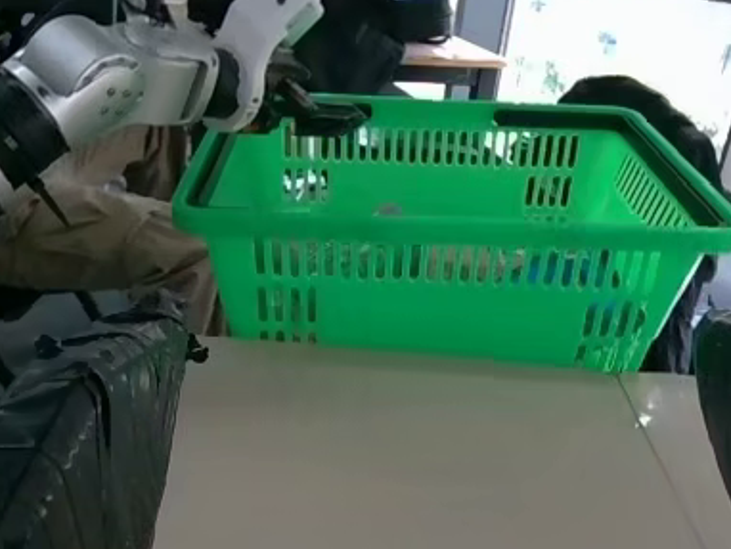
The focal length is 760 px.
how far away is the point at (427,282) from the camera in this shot Depth: 576 millimetres.
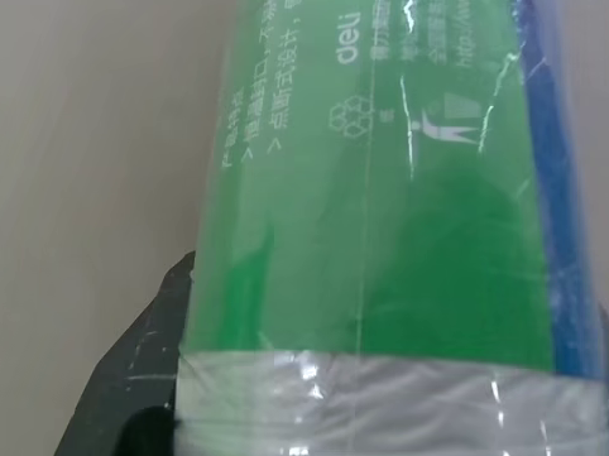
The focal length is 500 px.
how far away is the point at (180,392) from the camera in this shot Depth: 61 millimetres.
